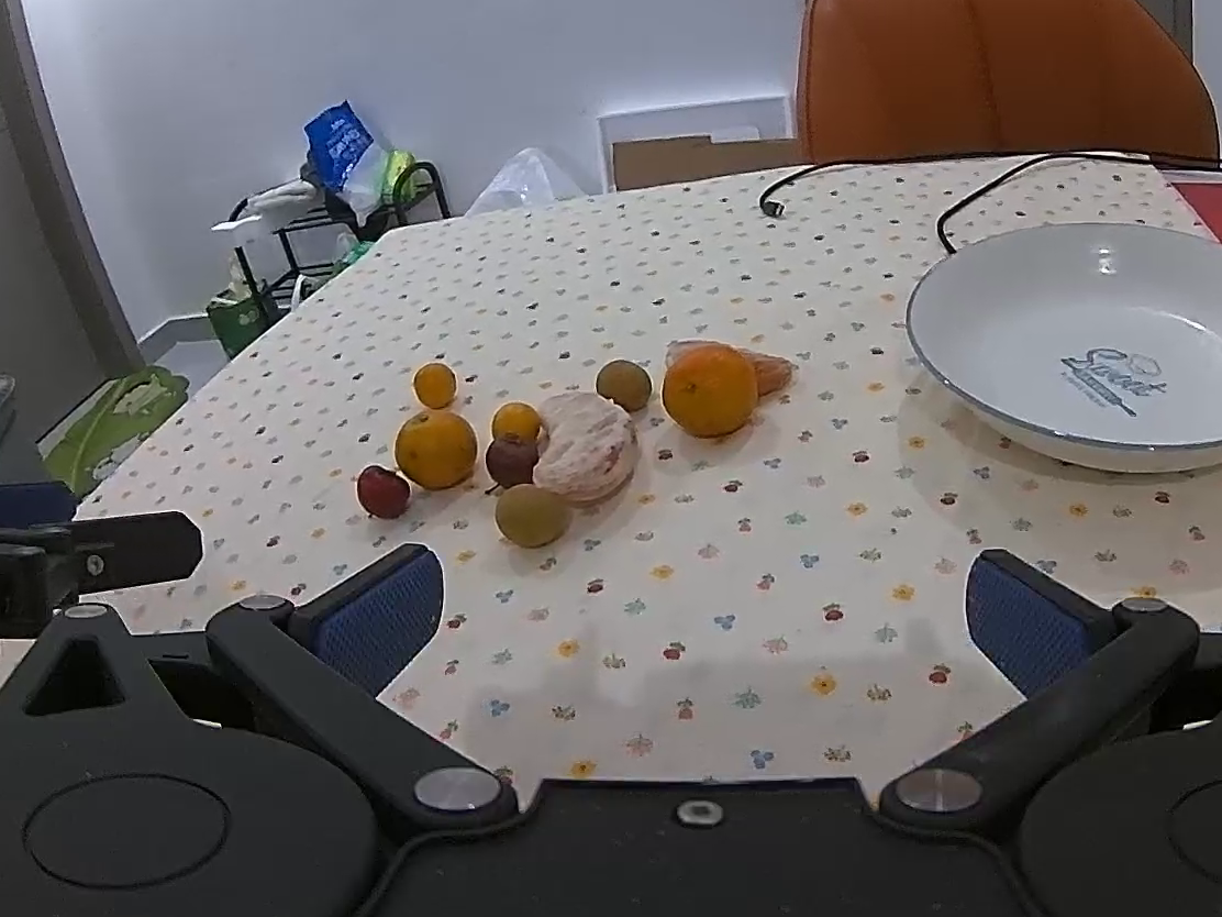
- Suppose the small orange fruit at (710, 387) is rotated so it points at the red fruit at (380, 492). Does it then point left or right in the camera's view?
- Left.
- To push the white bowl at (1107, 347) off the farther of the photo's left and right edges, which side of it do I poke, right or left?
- Right.
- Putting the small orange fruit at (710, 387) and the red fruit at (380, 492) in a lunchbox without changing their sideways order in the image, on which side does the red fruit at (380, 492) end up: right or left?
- Left.
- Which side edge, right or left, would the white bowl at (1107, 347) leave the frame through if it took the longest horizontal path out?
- Left.
